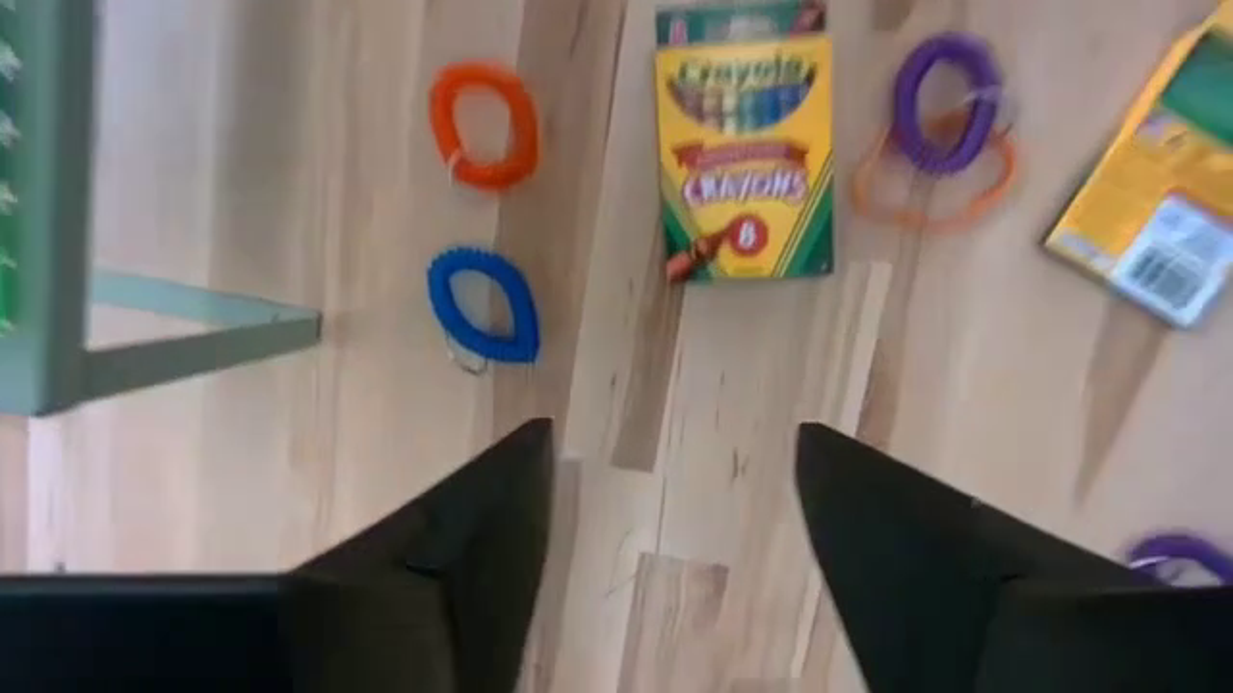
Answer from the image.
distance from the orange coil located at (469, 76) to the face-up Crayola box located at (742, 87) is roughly 0.12 m
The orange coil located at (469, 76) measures 0.04 m across.
